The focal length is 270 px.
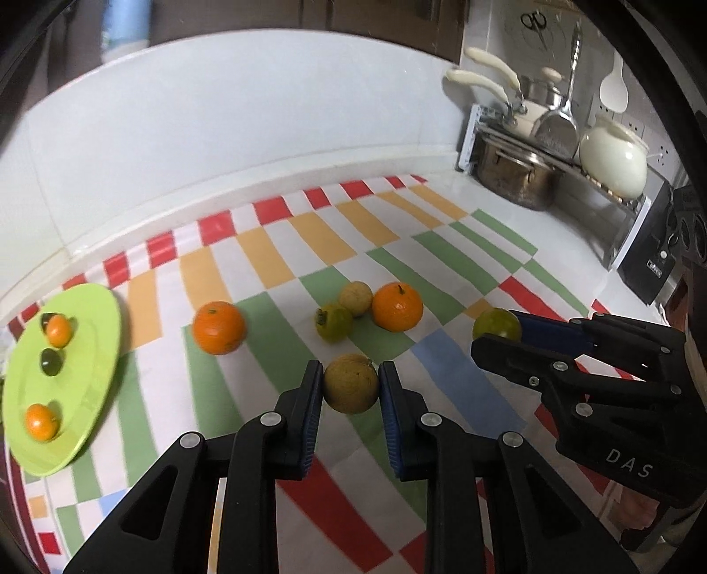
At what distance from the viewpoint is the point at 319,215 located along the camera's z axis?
336 millimetres

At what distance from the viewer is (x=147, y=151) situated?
203mm

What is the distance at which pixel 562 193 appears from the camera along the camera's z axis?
498 millimetres

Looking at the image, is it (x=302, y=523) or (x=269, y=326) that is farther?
(x=269, y=326)

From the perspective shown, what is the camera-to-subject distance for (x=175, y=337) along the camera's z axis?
194mm

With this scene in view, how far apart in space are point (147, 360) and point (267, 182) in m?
0.255

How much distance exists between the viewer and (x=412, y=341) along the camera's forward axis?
0.210 meters

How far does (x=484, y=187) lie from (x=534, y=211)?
11.9 cm

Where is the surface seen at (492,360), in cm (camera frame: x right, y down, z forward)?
(7.0, 3.0, 11.9)

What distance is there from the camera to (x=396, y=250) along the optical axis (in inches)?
11.62

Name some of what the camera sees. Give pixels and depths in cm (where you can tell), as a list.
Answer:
- tan fruit [351,383]: 10.6 cm
- green plate [95,353]
- checked cloth [441,247]: 30.8 cm

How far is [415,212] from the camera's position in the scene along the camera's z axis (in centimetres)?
36.2

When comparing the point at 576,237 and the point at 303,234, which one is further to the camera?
the point at 576,237

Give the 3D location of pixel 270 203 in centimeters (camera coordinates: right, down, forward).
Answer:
(-10.4, -12.6, 32.8)

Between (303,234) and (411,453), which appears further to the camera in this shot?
(303,234)

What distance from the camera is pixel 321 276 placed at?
0.841 feet

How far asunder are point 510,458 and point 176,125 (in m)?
0.366

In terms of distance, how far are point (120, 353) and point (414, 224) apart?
1.195 ft
